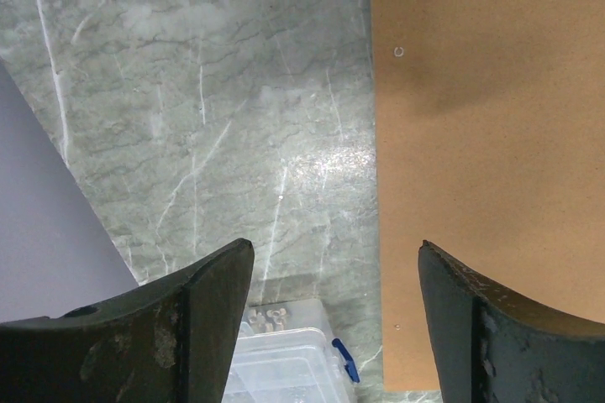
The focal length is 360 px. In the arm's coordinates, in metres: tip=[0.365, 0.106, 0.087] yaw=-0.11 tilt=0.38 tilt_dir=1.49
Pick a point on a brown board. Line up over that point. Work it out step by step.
Brown board: pixel (541, 94)
Where the gripper would land: (340, 170)
Gap right in the picture ≈ 0.107 m
Gap up in the picture ≈ 0.046 m
Picture right, in the arm's axes = (cos(yaw), sin(yaw)) = (cos(-0.11), sin(-0.11)) = (0.994, -0.110)
Picture up, in the arm's axes = (-sin(yaw), cos(yaw)) = (0.110, 0.994)
Move = gap right * picture right + gap up * picture up = 0.107 * (0.994, -0.110) + 0.046 * (0.110, 0.994) = (0.111, 0.034) m
Goal = tip + move = (0.365, 0.106) + (0.111, 0.034) = (0.476, 0.140) m
Length of the move = sqrt(0.111^2 + 0.034^2) = 0.116 m
Lined up to begin with (within 0.02 m)? 0.116 >= 0.02, so no
